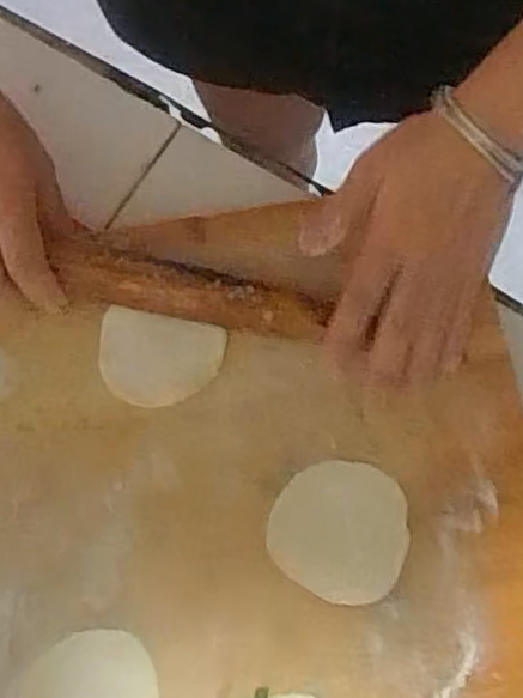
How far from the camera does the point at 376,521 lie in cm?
41.7

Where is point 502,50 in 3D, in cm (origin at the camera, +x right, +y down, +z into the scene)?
(12.1, -14.9, 37.7)

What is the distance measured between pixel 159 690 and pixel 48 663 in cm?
5.6

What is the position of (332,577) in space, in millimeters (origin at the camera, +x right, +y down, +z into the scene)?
(35, 115, 411)

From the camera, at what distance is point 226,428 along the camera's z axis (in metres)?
0.42

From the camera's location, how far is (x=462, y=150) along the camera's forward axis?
391 mm

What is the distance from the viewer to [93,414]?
42.4 centimetres

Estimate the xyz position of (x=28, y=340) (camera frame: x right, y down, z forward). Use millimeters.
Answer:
(-131, -5, 430)

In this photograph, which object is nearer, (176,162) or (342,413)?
(342,413)

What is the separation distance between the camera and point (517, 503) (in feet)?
1.39

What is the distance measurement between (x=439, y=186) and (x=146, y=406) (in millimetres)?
195

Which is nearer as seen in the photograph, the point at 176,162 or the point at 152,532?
the point at 152,532

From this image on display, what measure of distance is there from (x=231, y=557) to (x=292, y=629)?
4.5 centimetres

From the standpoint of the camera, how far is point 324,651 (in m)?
0.41

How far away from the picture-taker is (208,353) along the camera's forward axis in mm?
430

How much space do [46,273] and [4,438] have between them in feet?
0.31

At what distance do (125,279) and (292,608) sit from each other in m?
0.19

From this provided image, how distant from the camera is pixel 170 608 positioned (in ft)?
1.33

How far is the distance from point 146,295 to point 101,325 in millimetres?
42

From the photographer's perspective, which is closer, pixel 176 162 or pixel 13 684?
pixel 13 684

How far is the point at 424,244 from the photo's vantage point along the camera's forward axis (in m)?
0.40
